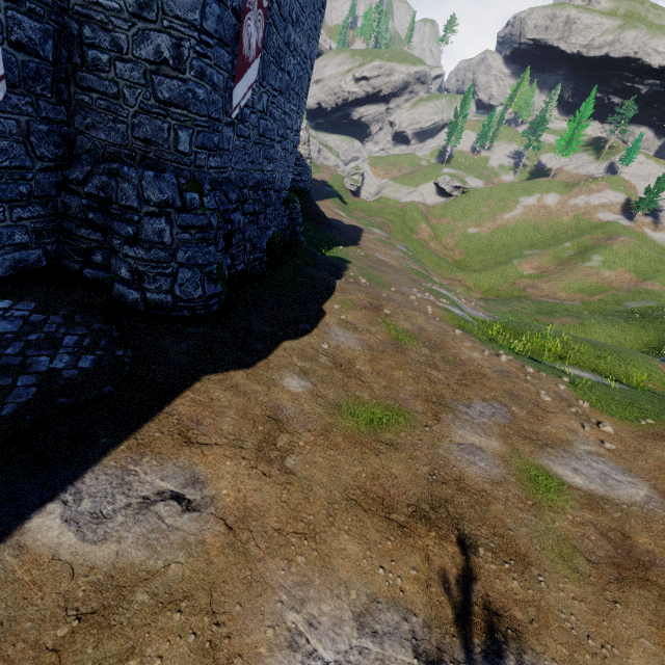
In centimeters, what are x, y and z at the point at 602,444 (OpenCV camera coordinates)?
(627, 260, 773)

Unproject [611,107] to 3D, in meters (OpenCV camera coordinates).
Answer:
(65.55, -52.86, 78.12)

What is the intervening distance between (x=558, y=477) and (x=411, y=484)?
10.6 feet

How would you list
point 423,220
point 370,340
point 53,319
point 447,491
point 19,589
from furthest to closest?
point 423,220, point 370,340, point 53,319, point 447,491, point 19,589

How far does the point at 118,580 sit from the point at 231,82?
968 centimetres

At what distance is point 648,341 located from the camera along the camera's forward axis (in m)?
33.2

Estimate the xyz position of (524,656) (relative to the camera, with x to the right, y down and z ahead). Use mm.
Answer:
(2096, 3538, 3635)

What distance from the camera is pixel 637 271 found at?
4938 cm

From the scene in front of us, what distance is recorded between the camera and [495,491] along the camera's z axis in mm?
5625

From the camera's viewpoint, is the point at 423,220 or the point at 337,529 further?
the point at 423,220

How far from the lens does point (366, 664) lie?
125 inches

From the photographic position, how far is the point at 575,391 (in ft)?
33.0

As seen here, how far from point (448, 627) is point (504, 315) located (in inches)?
1395

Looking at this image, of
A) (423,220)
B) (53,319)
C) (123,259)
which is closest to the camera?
(53,319)

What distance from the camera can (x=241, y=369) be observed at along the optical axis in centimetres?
645

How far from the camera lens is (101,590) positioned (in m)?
3.03

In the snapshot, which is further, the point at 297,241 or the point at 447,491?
the point at 297,241

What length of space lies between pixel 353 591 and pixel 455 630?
47.5 inches

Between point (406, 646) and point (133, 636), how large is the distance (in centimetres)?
260

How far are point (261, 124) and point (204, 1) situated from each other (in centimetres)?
427

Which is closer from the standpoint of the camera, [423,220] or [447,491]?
[447,491]

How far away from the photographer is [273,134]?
1193 cm

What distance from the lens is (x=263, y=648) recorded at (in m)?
2.99
